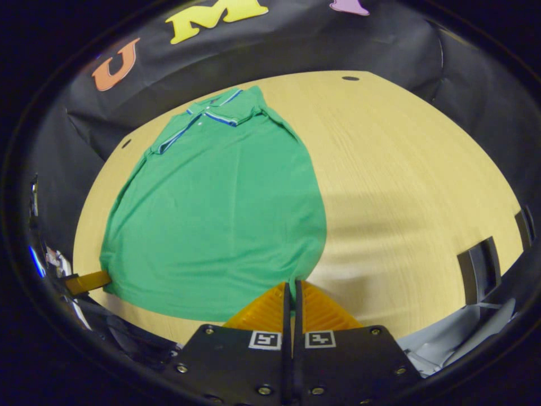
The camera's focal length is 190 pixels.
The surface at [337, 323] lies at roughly 3 inches from the camera.
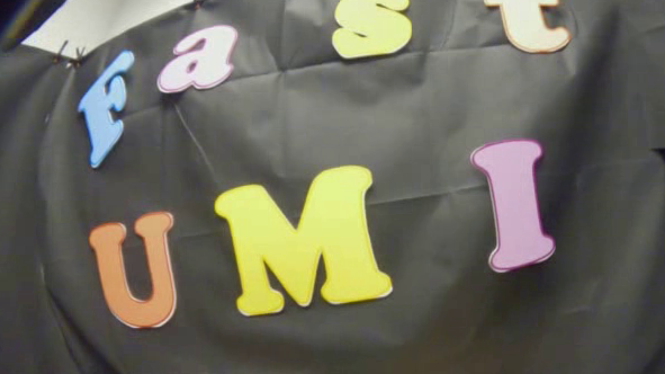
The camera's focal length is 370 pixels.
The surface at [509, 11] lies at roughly 33 inches from the camera.
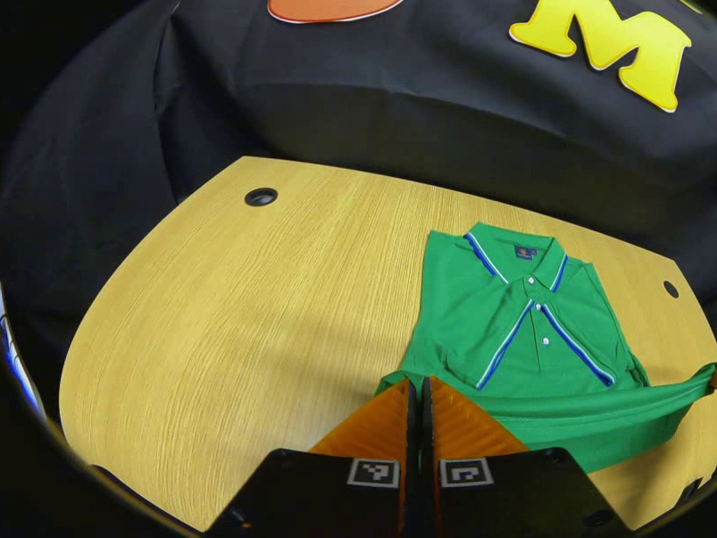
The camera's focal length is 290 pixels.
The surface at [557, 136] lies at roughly 13 inches from the camera.
